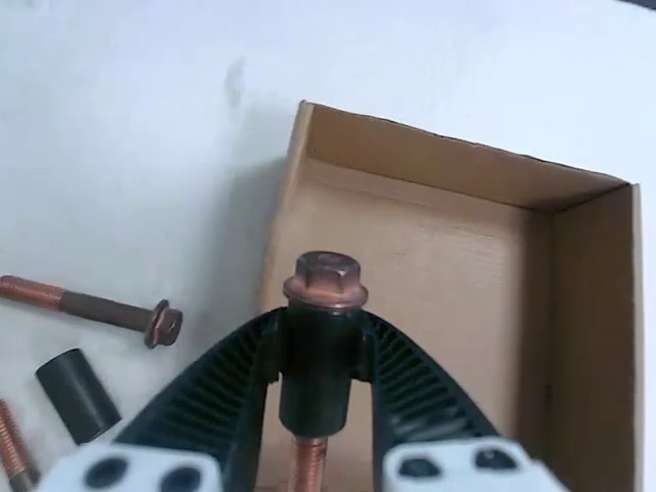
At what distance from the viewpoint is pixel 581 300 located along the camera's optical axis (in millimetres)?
214

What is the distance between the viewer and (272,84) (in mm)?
233

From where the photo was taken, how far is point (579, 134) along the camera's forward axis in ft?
0.86

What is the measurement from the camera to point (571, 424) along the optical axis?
8.18 inches

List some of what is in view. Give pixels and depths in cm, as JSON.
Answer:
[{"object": "open cardboard box", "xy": [431, 154], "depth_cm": 20.0}, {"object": "copper bolt", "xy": [325, 280], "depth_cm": 11.3}, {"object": "black sleeve", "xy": [320, 380], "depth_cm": 11.9}]

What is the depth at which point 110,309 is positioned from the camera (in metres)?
0.19

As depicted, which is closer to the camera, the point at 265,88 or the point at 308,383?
the point at 308,383

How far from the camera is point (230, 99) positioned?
0.747 feet

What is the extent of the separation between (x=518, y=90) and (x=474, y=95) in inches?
1.09

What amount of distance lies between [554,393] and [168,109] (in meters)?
0.23

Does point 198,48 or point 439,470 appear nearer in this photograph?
point 439,470

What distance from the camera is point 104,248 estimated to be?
20.2 centimetres

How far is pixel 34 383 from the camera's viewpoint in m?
0.19

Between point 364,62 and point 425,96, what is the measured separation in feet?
0.12

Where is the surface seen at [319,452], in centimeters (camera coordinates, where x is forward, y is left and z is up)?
(12.9, 0.5, -5.7)

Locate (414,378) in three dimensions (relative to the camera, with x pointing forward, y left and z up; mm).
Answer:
(99, -16, -28)

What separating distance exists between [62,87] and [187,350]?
0.442 feet

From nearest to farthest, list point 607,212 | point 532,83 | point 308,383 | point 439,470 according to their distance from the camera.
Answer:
point 439,470
point 308,383
point 607,212
point 532,83
